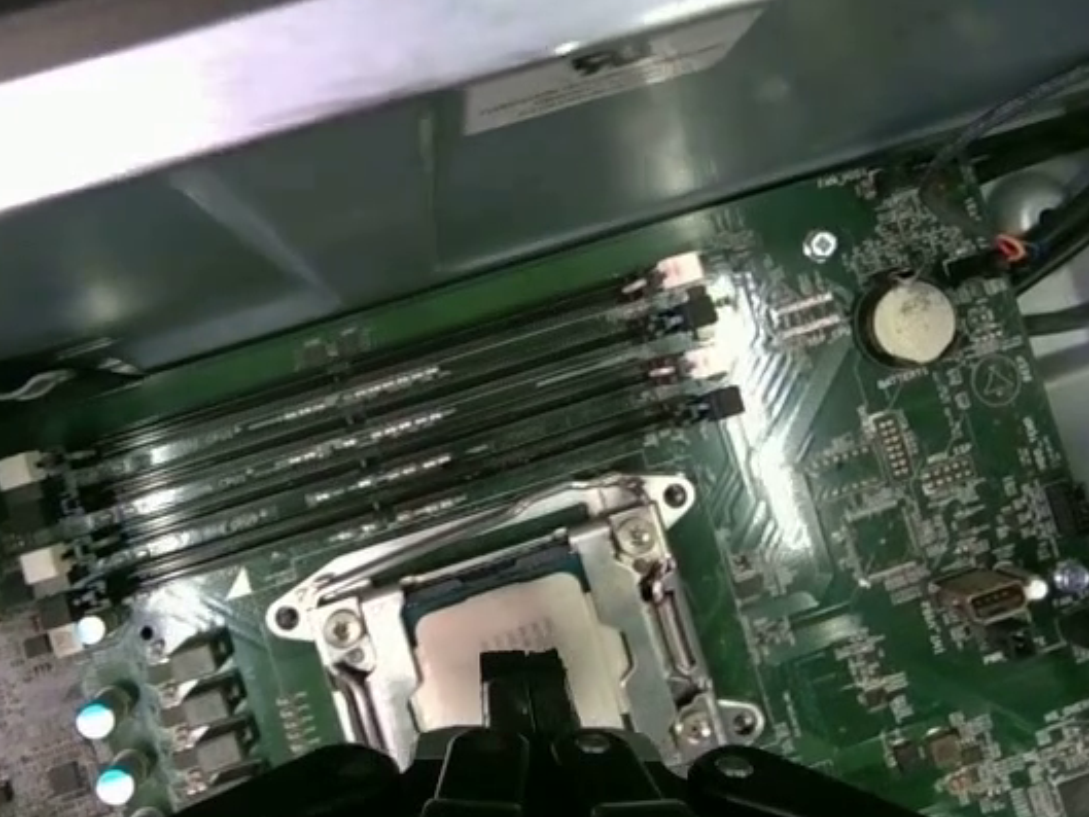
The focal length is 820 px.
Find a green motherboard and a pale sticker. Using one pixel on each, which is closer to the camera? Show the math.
Green motherboard: at (789, 348), depth ≈ 19.5 cm
Pale sticker: at (606, 70), depth ≈ 8.3 cm
Comparison: 8.3 < 19.5
Closer: pale sticker
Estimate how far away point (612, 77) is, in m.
0.086
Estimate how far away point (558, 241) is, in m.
0.188
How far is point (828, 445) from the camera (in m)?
0.195
